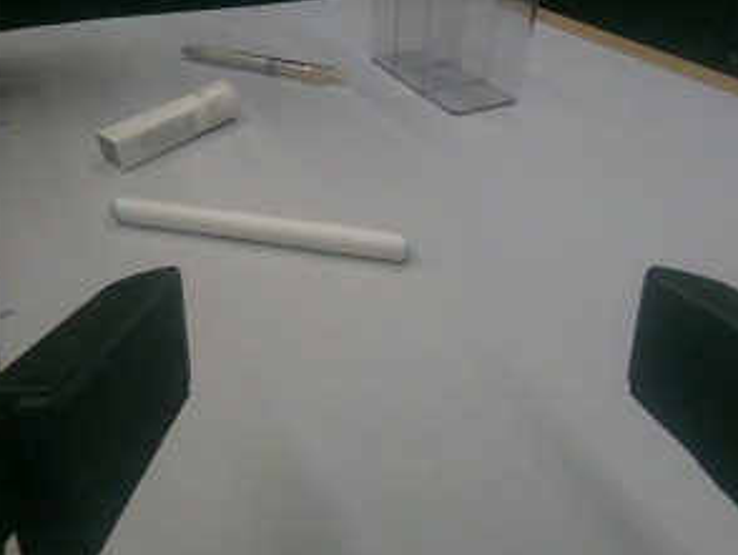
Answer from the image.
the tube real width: 1in.
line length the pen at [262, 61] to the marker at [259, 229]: 9in.
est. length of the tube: 4in.
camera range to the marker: 10in.
